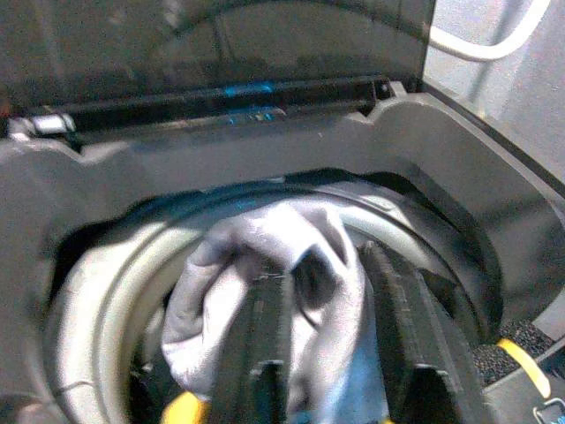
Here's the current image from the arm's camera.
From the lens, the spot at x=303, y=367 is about 9.8 cm away.
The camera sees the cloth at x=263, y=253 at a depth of 10.5 cm.
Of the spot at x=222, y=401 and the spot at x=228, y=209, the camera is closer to the spot at x=222, y=401.
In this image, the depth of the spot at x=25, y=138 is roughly 26.6 cm.
